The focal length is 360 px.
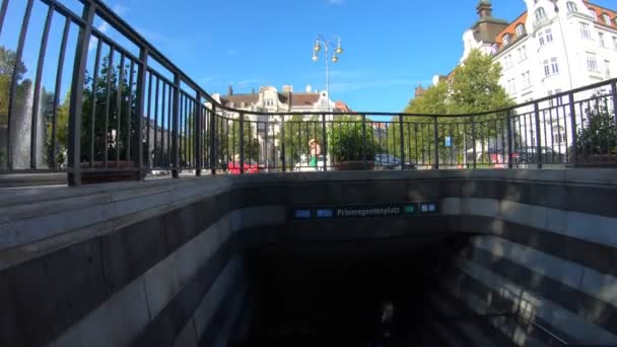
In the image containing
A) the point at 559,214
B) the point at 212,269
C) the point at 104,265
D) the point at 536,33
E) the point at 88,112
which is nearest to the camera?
the point at 104,265

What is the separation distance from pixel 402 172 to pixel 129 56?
5.28 m

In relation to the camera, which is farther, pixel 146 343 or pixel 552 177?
pixel 552 177

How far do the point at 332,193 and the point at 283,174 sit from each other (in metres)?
0.98

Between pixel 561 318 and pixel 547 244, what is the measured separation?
3.37 ft

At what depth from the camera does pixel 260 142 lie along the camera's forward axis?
25.5 feet

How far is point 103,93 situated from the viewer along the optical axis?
10.6 feet

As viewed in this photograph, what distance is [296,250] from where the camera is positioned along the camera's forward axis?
267 inches

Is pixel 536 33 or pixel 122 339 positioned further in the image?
pixel 536 33

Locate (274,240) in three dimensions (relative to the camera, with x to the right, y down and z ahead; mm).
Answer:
(-620, 1231, 6504)

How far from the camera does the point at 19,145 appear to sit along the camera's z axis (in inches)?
81.9

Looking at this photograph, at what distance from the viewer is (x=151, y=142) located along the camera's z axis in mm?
3850

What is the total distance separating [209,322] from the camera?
3561mm

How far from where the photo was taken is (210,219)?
4.09m

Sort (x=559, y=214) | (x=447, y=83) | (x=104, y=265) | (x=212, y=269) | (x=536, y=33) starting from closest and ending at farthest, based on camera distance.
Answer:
(x=104, y=265) → (x=212, y=269) → (x=559, y=214) → (x=447, y=83) → (x=536, y=33)

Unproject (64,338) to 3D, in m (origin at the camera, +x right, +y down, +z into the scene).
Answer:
(-1.04, 0.70, 1.52)

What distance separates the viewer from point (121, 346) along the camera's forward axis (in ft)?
6.35

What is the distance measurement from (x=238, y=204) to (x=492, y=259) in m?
4.43

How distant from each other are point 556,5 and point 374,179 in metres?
53.5

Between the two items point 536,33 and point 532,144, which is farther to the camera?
point 536,33

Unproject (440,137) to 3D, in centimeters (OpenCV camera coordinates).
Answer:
(318, -87, 856)

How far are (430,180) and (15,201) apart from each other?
6.67 metres

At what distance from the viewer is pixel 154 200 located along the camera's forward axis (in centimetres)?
269
